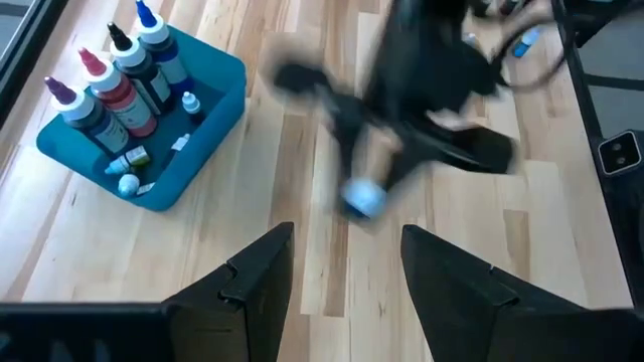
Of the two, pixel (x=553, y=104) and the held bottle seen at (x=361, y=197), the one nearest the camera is the held bottle seen at (x=361, y=197).
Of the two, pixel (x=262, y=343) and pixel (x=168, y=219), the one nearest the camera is pixel (x=262, y=343).
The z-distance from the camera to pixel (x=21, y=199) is 350 millimetres.
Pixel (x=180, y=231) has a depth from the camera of 351 millimetres.
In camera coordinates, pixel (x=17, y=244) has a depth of 332 millimetres.
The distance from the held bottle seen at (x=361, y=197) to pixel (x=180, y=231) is 210 millimetres.
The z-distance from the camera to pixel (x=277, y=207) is 371 millimetres.
